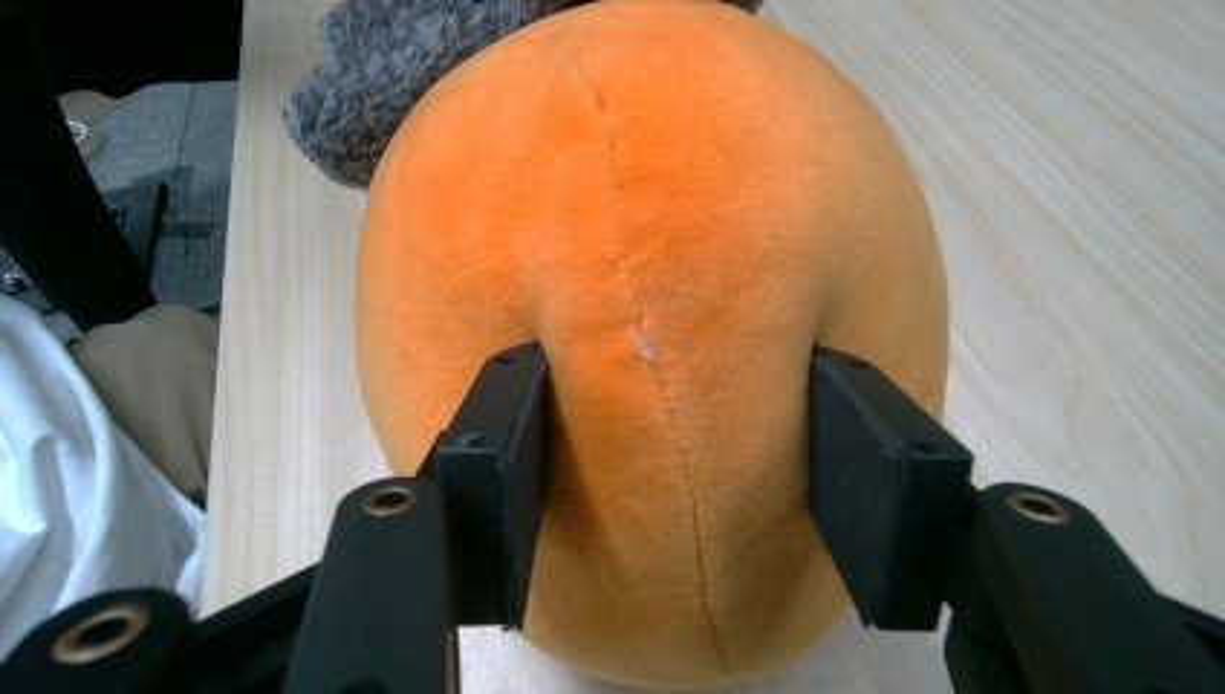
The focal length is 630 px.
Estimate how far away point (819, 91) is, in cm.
9.6
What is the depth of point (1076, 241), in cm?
21.5
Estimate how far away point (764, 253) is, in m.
0.087
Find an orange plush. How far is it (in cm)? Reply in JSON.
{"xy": [651, 189], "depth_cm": 8.7}
